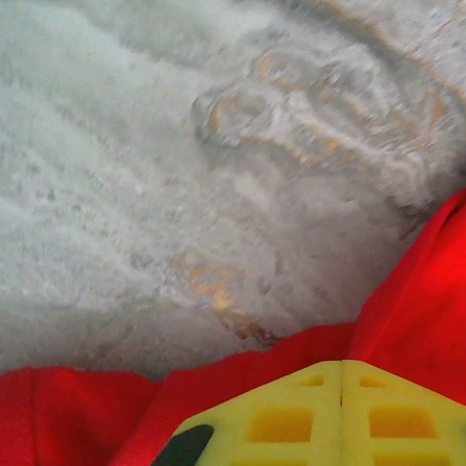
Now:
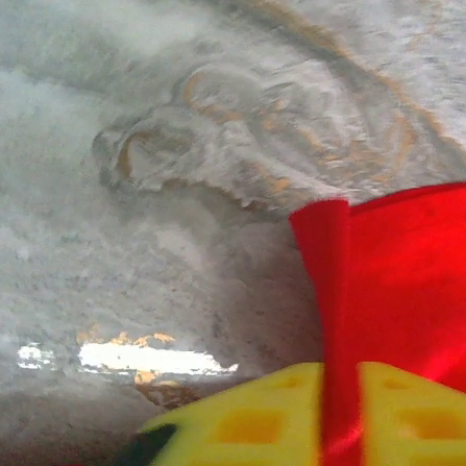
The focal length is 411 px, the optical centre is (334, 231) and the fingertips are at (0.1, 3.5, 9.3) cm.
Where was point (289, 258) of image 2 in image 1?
[339, 209]
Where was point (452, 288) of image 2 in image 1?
out of view
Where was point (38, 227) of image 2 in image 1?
[149, 170]
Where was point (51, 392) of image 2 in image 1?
[150, 308]
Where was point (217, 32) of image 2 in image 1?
[284, 23]
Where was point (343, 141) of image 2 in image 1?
[383, 110]
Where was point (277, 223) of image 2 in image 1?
[329, 177]
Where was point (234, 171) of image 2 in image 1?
[295, 132]
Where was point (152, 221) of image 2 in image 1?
[231, 170]
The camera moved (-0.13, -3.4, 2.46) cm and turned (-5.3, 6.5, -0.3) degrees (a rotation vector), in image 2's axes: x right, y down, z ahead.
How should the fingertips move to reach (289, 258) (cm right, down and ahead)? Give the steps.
Match in image 1: (339, 209)
Lens distortion: small
Without the rotation = (339, 209) rotated by (5.3, -6.5, 0.3) degrees = (292, 170)
Shift in y = 170 - 258 = -88 px
Pixels from centre = 170 - 231 = -61 px
Depth = (focal length · move down - pixels from centre · move ahead) / shift = (411 · (-3.4) - (-61) · 2.46) / (-88) = (-1397.4 - (-150.06)) / (-88) = -1247.34 / (-88) = 14.2 cm
Right of the camera = (x - centre x) · depth / focal length = (289 - 334) · 14.2 / 411 = -1.6 cm
Down from the camera = (y - centre y) · depth / focal length = (258 - 231) · 14.2 / 411 = 0.9 cm
Offset = (right, down, depth) - fingertips = (-1.6, 0.9, 14.2) - (0.1, 3.5, 9.3) = (-1.7, -2.6, 4.9) cm
If I closed now, would that point be between the fingertips? no
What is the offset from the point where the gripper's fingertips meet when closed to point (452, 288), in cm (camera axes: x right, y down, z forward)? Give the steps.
Match in image 1: out of view, so can't triangulate
Depth by eye ≈ 16.8 cm
Right of the camera = (x - centre x) · depth / focal length = (452 - 334) · 16.8 / 411 = 4.8 cm
Down from the camera = (y - centre y) · depth / focal length = (288 - 231) · 16.8 / 411 = 2.3 cm
Offset = (right, down, depth) - fingertips = (4.8, 2.3, 16.8) - (0.1, 3.5, 9.3) = (4.7, -1.2, 7.5) cm
If I closed now, would that point be between the fingertips? no
